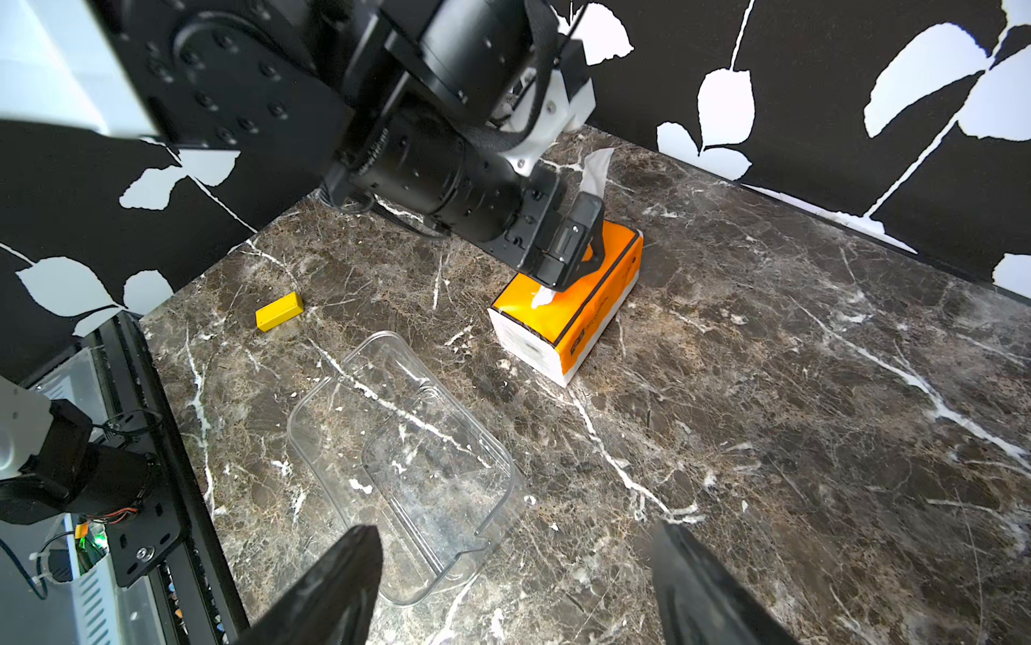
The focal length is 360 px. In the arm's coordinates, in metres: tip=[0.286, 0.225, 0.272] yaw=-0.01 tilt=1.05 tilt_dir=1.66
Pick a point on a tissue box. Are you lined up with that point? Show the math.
Tissue box: at (549, 334)
Where the gripper would land if lowered straight down: (565, 570)
Gap right in the picture: about 0.003 m
Gap up in the picture: about 0.169 m
Picture right, in the arm's axes = (cos(yaw), sin(yaw)) = (cos(-0.01), sin(-0.01)) = (1.000, -0.010)
Picture up, in the arm's axes = (-sin(yaw), cos(yaw)) = (0.010, 1.000)
Move = gap right * picture right + gap up * picture up = 0.003 * (1.000, -0.010) + 0.169 * (0.010, 1.000) = (0.005, 0.169) m
Goal = tip + move = (0.286, 0.225) + (0.005, 0.169) = (0.291, 0.394) m
Length of the move = sqrt(0.005^2 + 0.169^2) = 0.169 m
Lined up (within 0.02 m)? 0.169 >= 0.02, so no
